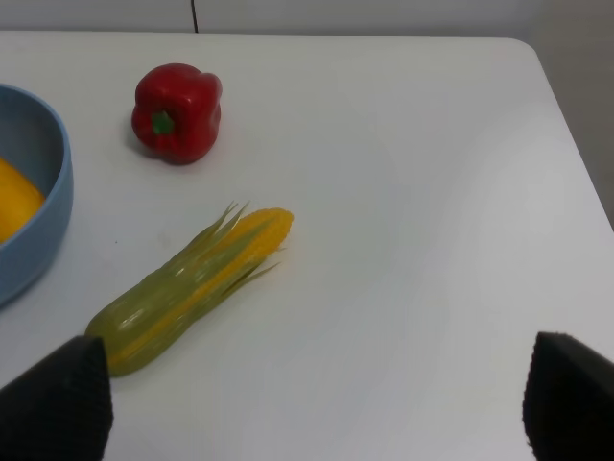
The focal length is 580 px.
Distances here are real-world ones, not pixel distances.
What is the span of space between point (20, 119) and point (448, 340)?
1.219ft

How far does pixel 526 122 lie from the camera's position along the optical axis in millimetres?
590

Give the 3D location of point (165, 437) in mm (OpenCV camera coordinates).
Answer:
(-93, 133, 381)

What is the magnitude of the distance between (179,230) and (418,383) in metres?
0.229

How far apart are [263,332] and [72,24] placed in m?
0.449

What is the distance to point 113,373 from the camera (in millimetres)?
393

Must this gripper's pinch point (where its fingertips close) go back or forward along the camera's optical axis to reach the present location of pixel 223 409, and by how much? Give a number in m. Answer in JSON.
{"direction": "forward", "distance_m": 0.274}

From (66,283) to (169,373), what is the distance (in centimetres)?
11.5

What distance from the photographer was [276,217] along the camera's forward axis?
1.511 ft

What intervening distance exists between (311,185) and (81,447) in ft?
1.419

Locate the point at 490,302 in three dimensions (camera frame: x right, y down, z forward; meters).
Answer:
(0.140, 0.055, 0.454)

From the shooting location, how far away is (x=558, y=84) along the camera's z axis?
2.472ft

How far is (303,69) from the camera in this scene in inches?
25.04

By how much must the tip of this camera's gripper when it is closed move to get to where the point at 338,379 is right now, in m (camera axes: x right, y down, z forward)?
(0.018, 0.074, 0.289)

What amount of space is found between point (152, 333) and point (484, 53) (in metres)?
0.484

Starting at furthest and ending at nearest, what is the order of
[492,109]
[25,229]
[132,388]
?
[492,109]
[132,388]
[25,229]

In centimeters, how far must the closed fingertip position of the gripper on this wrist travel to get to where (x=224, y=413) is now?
29.3

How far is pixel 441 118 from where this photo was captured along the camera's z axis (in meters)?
0.590

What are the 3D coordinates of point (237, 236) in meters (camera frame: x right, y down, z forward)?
(-0.054, 0.004, 0.439)

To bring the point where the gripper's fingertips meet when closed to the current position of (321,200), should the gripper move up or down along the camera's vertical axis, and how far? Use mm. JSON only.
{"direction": "up", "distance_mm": 57}

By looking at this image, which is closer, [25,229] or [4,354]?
[25,229]

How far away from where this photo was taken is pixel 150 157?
1.785ft

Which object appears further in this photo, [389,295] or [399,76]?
[399,76]

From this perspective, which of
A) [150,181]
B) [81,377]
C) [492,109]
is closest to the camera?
[81,377]

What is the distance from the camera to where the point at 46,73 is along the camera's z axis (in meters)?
0.618

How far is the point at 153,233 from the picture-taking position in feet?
1.597
